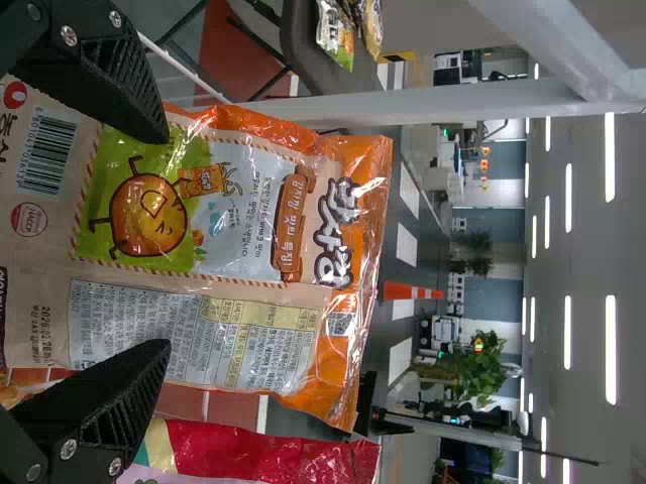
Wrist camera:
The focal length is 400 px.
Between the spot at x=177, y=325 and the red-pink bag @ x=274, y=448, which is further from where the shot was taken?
the red-pink bag @ x=274, y=448
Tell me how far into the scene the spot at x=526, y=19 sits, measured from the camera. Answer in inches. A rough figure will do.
approximately 5 in
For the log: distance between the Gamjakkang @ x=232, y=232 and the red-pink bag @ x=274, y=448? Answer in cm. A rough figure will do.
approximately 13 cm
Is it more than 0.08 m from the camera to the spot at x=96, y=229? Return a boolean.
true
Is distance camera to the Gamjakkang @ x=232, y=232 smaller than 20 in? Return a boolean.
true
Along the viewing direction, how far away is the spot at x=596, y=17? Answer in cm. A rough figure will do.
approximately 181 cm
